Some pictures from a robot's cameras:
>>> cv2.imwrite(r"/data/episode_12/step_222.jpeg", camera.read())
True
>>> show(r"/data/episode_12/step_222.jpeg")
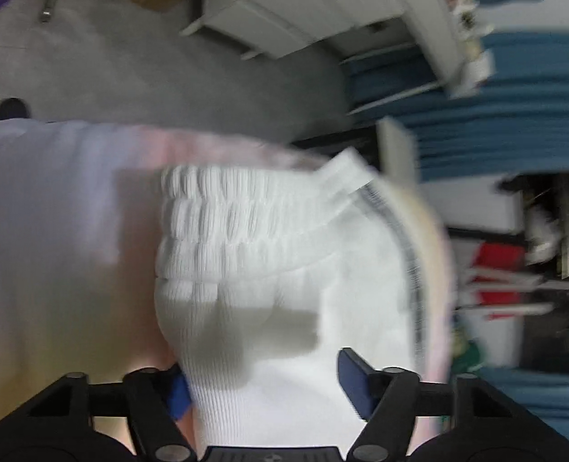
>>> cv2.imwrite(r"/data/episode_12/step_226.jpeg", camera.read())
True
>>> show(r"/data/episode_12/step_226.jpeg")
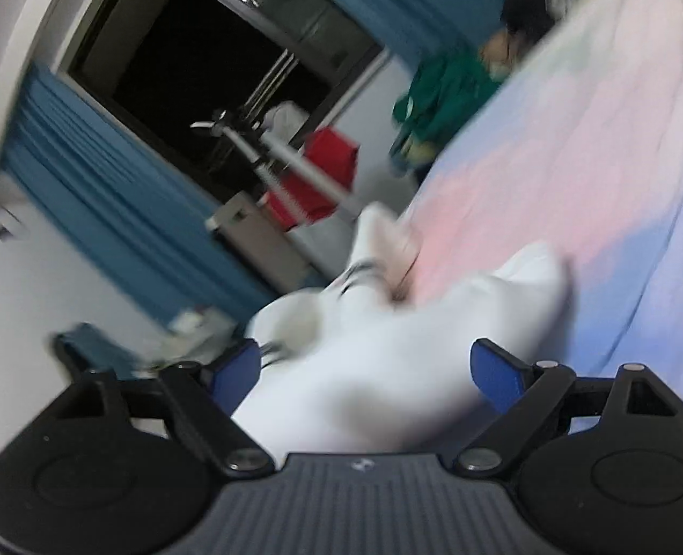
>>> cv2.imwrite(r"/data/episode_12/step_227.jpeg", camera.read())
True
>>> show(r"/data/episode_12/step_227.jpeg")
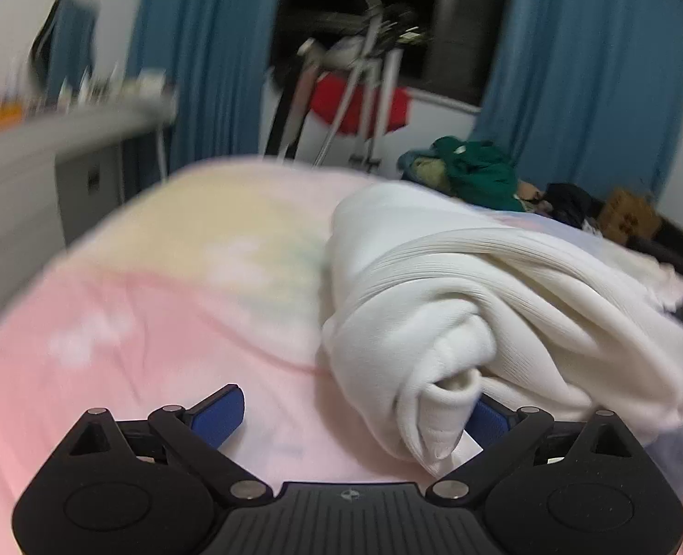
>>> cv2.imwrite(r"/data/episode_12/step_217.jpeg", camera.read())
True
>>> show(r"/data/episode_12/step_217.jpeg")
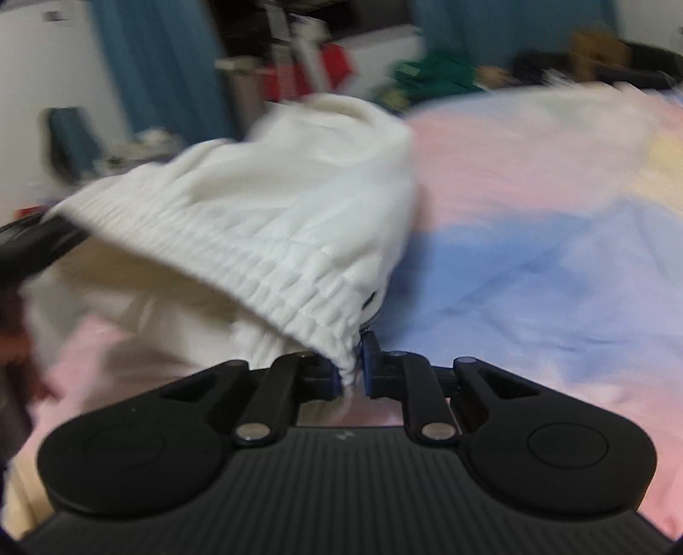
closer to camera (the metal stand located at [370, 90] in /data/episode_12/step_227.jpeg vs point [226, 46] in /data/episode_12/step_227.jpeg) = the metal stand located at [370, 90] in /data/episode_12/step_227.jpeg
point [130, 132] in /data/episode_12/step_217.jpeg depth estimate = 6 feet
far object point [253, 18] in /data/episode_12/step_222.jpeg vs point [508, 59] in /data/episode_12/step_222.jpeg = point [508, 59] in /data/episode_12/step_222.jpeg
